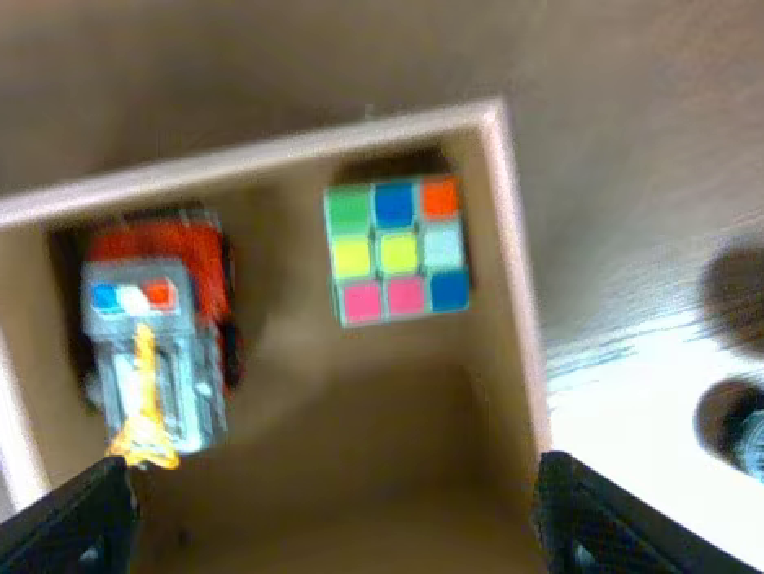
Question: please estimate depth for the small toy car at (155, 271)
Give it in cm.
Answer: It's 20.6 cm away.

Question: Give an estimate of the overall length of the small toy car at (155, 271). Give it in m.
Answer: 0.104 m, roughly.

